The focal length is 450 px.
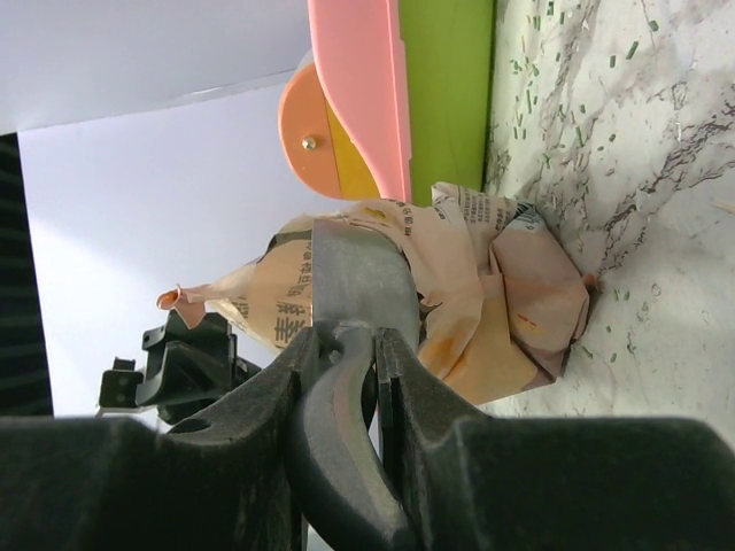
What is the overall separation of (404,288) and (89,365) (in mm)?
1094

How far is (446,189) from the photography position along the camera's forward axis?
0.290m

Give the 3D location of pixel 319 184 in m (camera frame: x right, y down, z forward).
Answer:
(-0.081, -0.153, 0.742)

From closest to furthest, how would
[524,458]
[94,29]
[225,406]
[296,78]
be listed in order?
[524,458]
[225,406]
[296,78]
[94,29]

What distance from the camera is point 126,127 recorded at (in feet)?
3.289

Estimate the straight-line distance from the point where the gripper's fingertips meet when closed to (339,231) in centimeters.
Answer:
4.5

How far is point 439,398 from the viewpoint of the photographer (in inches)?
3.27

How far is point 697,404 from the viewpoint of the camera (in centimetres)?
15.9

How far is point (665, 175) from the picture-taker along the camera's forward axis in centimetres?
16.2

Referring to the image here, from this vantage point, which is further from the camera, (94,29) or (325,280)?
(94,29)

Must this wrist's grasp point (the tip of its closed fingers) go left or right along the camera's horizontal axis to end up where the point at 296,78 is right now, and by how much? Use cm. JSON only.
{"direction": "left", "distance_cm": 9.7}

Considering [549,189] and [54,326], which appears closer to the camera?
[549,189]

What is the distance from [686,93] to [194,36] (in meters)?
0.827

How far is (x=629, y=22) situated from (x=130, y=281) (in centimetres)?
105.7

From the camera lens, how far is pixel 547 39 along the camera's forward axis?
0.256m

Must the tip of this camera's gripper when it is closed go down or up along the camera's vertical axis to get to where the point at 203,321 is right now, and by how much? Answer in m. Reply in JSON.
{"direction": "down", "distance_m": 0.025}

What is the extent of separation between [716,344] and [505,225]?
14.8 cm

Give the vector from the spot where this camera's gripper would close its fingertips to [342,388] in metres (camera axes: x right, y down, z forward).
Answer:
(0.001, 0.004, -0.057)

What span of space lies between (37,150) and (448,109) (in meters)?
1.055

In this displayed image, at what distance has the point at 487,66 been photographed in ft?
1.219

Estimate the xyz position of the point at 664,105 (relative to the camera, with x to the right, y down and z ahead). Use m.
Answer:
(0.104, -0.061, 0.158)

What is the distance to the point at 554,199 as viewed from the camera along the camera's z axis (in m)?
0.277

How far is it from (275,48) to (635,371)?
86.2cm

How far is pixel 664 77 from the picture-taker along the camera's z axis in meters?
0.156

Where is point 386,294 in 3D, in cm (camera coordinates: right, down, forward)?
(0.6, 0.6, 16.4)

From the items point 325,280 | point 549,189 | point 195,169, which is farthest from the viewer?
point 195,169

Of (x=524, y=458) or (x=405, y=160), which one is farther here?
(x=405, y=160)
